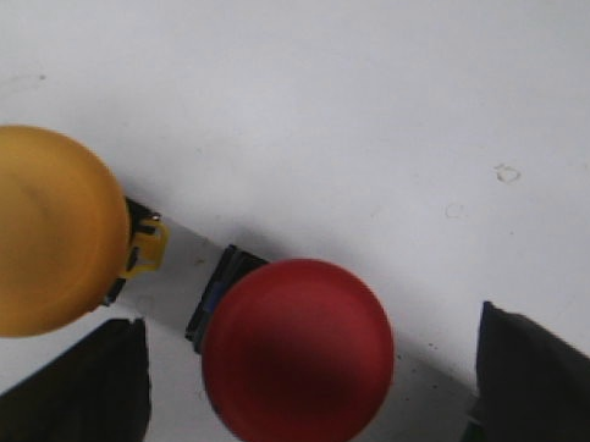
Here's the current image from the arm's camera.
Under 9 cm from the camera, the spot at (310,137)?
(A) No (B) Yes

A

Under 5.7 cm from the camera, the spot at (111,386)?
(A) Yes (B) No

B

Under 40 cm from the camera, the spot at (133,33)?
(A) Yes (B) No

A

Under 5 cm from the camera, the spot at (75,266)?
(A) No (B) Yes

A

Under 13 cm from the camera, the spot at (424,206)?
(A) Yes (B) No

B

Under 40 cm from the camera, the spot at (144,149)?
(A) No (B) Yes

B

